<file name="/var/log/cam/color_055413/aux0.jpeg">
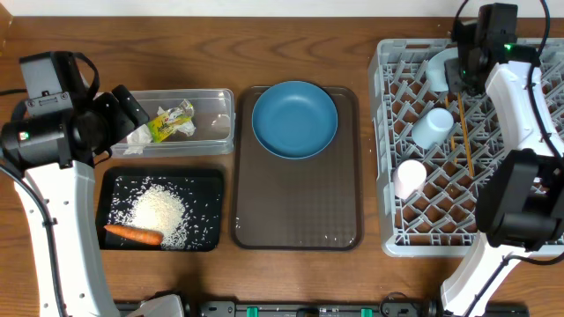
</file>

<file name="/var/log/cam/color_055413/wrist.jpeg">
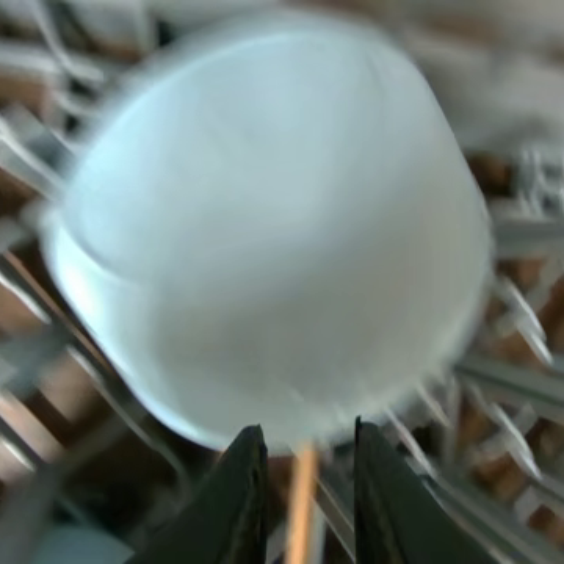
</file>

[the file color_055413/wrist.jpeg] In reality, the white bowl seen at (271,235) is 0.100 meters wide.
